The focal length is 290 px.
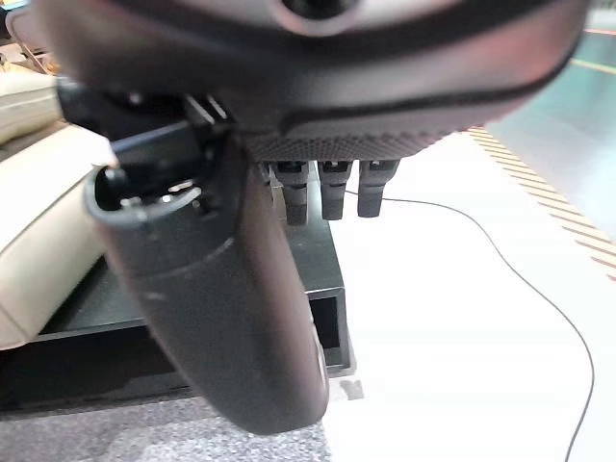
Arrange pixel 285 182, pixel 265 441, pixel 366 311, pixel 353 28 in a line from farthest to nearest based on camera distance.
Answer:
pixel 366 311 → pixel 265 441 → pixel 285 182 → pixel 353 28

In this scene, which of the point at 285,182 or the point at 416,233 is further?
the point at 416,233

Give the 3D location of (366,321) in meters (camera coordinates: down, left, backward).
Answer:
(0.177, -0.126, -0.617)

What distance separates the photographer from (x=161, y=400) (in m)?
0.50

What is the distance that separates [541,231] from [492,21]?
968 mm

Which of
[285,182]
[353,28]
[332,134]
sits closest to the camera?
[353,28]

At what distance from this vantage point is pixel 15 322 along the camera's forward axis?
14.02 inches

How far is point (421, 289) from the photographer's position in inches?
26.64

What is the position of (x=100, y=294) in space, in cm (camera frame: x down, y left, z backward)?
(8.4, 32.0, -44.5)

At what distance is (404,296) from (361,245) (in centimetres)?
20.9

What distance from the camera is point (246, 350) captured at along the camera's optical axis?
68 millimetres

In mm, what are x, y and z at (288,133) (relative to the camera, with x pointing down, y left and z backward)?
(-22, 4, -60)

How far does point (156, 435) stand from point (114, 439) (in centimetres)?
7.2

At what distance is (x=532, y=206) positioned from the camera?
0.87 m

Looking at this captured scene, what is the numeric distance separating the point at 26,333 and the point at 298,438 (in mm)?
401

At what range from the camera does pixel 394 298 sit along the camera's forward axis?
2.173 ft

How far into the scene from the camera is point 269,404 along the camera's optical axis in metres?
0.08

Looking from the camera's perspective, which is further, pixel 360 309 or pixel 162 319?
pixel 360 309

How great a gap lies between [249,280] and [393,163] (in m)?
0.09

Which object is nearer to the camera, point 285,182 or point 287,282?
point 287,282

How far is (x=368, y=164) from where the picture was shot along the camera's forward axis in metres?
0.13

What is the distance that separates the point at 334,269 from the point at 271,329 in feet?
1.20

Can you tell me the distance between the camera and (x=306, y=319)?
0.279 ft
